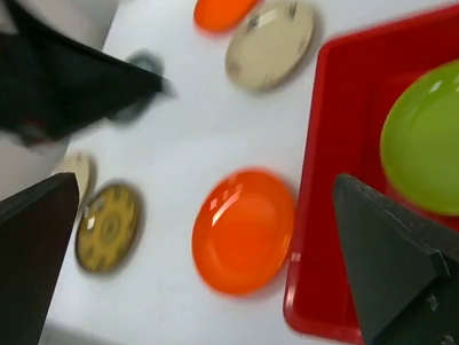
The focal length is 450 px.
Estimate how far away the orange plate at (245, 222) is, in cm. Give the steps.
Actual span ≈ 14.5 cm
Opposite edges: (227, 292), (258, 170)
Span in pixels = sqrt((258 - 227)^2 + (292 - 170)^2) = 126 px
Distance = focal length * actual span / span in pixels = 450 * 14.5 / 126 = 51.8 cm
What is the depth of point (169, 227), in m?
0.630
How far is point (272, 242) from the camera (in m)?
0.500
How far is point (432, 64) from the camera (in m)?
0.453
